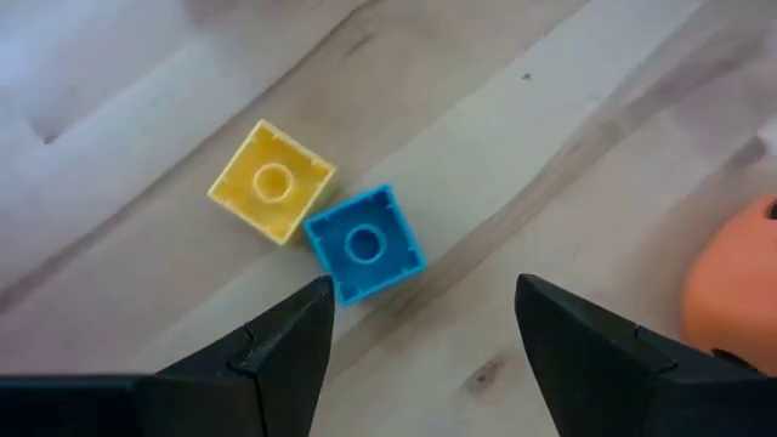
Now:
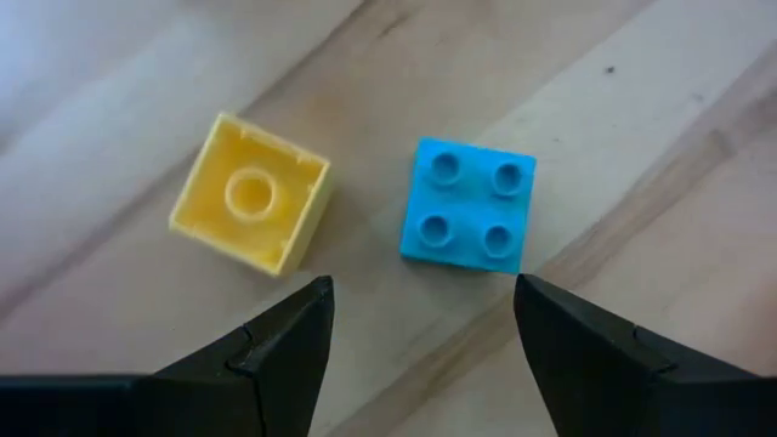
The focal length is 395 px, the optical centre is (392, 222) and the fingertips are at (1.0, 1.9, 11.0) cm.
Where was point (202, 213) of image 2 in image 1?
[234, 191]
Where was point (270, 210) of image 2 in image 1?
[285, 196]
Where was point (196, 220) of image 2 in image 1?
[229, 196]
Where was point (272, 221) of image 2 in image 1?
[285, 204]
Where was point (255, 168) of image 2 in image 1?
[279, 164]
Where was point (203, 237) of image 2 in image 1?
[233, 209]
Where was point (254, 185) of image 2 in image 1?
[275, 176]
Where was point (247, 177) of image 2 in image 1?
[271, 170]
